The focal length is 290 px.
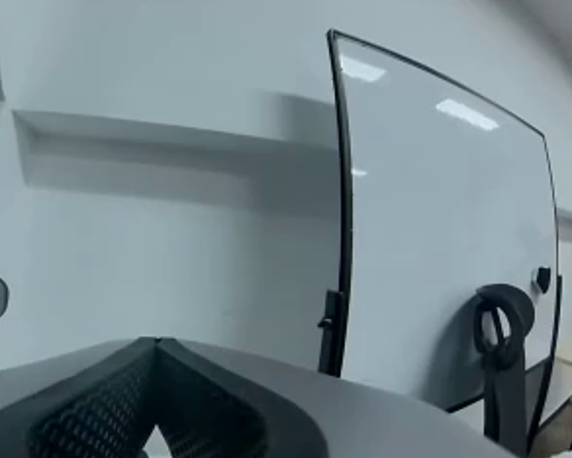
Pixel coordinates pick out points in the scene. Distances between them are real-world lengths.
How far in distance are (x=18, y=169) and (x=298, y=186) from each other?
2.525ft

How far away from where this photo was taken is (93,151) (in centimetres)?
62.6

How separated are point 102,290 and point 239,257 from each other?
1.202 feet

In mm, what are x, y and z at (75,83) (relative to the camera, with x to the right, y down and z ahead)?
(-438, -322, 485)

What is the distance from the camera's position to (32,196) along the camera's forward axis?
54.6cm

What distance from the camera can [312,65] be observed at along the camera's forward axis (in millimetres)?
792

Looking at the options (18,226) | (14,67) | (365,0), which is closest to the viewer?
(14,67)

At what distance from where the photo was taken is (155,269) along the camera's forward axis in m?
0.694

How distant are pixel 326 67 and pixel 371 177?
0.391m

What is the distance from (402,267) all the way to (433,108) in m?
0.431

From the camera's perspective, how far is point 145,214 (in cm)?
68.8

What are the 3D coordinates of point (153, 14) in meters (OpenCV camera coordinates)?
(-0.293, -0.545, 0.583)

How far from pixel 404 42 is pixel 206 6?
0.749 meters

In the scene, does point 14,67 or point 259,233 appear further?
point 259,233

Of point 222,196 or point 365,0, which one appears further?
point 365,0

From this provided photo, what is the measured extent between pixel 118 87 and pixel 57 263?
45.8 cm

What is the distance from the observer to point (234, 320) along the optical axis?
787 mm

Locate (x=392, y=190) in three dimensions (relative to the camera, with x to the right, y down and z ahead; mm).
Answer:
(229, -77, 665)

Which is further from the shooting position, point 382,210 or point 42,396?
point 382,210

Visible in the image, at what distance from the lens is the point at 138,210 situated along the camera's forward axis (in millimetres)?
679

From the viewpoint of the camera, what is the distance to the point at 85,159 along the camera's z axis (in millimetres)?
616

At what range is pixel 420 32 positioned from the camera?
3.589ft

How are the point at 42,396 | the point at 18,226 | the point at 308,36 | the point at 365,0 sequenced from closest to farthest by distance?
the point at 42,396
the point at 18,226
the point at 308,36
the point at 365,0
